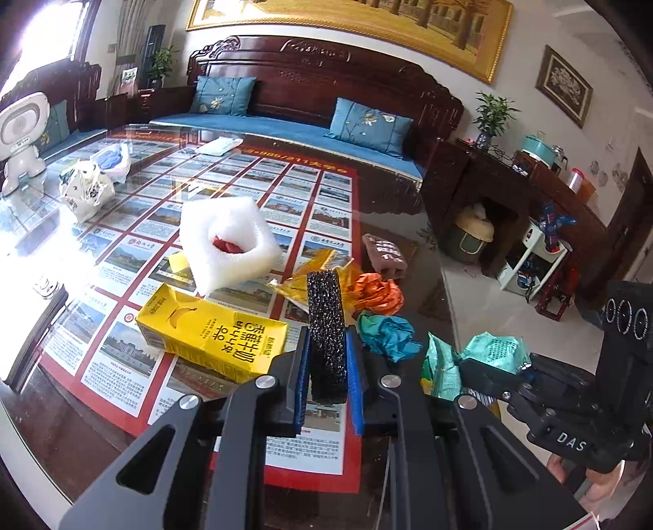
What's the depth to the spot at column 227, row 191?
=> 0.414 m.
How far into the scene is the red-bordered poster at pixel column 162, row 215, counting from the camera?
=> 0.320 m.
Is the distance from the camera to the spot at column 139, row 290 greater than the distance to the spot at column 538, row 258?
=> No.
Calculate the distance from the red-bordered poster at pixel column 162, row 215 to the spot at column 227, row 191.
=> 0.133 m.
